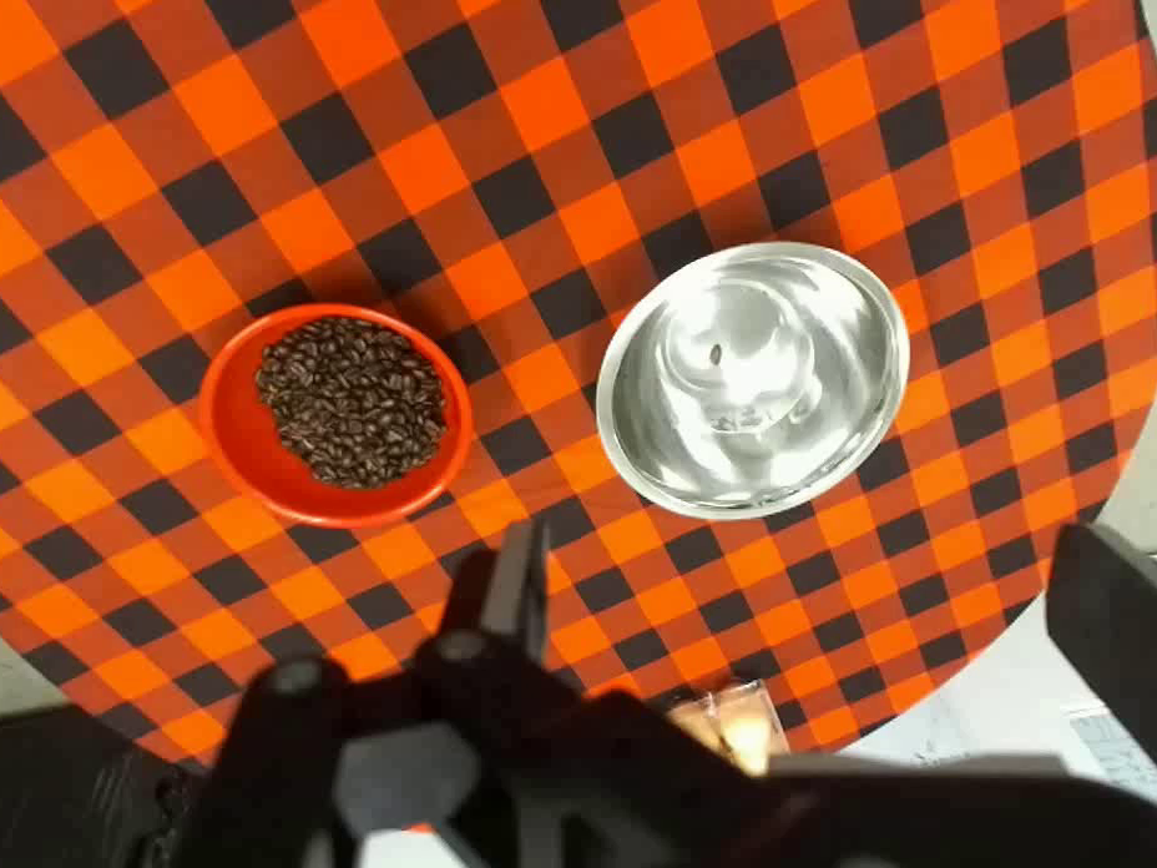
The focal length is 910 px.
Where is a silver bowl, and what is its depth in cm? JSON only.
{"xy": [753, 384], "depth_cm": 64.2}
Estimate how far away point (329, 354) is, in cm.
56.9
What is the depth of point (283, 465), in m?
0.601
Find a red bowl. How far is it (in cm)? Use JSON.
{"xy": [246, 433], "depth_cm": 58.1}
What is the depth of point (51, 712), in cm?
166.8
